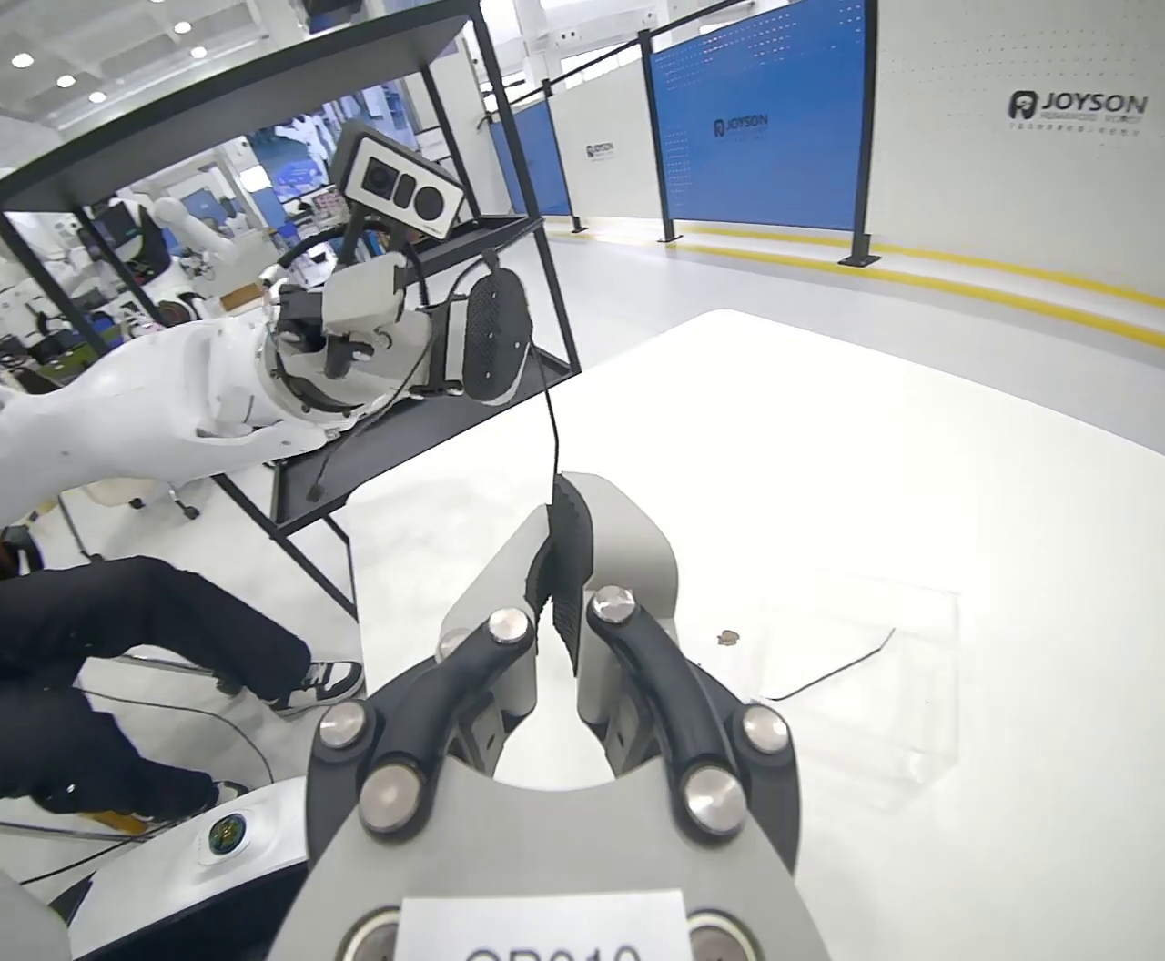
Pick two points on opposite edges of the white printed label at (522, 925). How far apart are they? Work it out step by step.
True size ≈ 3.2 cm
Endpoints: (400, 925), (686, 925)
Size in the image = 686 − 400 = 286 px
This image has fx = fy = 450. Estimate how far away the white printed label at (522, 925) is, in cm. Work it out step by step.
Depth = focal length × true size ÷ size in the image = 450 × 3.2 ÷ 286 = 5.0 cm
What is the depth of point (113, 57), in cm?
263.0
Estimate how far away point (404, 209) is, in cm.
25.2
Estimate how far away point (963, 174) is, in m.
1.154
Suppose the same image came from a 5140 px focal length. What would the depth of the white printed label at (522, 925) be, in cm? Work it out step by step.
Depth = focal length × true size ÷ size in the image = 5140 × 3.2 ÷ 286 = 57.5 cm
